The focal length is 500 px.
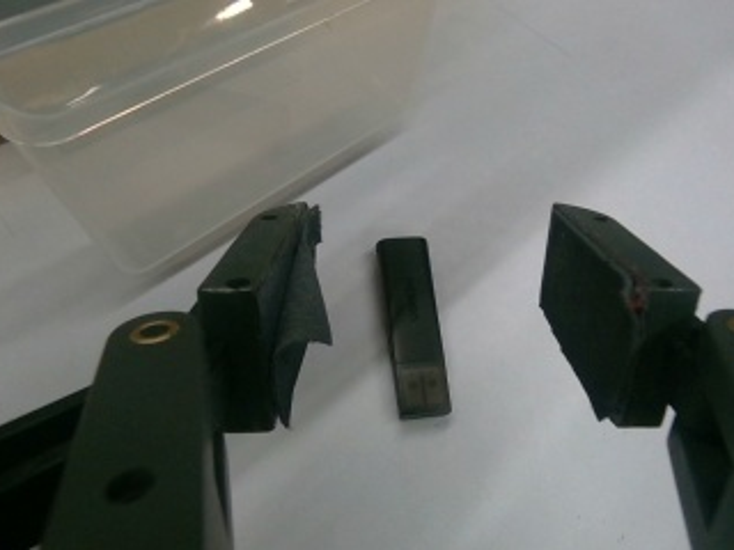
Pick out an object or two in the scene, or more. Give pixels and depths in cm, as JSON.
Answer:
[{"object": "small black bar", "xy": [414, 328], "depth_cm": 16.0}]

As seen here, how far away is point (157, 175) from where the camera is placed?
0.398ft

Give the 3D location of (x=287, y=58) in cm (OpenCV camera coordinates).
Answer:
(-1.9, -5.2, 12.2)

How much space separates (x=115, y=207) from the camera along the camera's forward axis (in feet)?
0.40

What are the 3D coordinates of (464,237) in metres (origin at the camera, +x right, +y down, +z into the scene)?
(0.037, -0.014, 0.186)

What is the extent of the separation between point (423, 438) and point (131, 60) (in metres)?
0.12

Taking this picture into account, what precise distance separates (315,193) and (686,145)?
0.562ft

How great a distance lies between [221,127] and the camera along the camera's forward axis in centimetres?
12.4

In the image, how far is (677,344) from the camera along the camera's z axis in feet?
0.25

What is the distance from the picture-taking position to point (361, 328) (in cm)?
16.7

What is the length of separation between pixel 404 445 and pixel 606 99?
187 mm

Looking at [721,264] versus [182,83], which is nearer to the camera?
[182,83]

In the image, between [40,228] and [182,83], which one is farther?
[40,228]

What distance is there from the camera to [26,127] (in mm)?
81

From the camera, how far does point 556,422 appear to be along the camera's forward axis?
0.15 m

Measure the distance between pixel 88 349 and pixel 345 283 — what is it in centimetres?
8.2

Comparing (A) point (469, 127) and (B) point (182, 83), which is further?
(A) point (469, 127)

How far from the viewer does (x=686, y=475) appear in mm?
69
